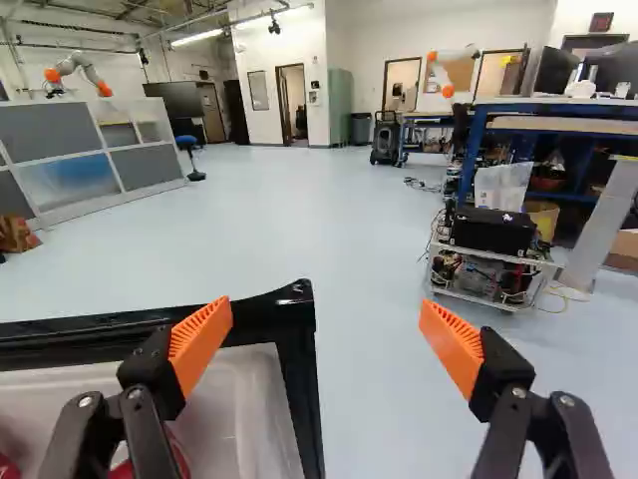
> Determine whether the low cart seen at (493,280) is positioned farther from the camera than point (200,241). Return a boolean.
false
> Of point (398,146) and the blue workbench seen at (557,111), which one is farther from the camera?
point (398,146)
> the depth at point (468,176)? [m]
around 1.890 meters
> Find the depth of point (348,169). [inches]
around 177.8 inches
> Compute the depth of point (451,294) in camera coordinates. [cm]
around 131.7 centimeters
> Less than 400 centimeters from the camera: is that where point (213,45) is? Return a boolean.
false
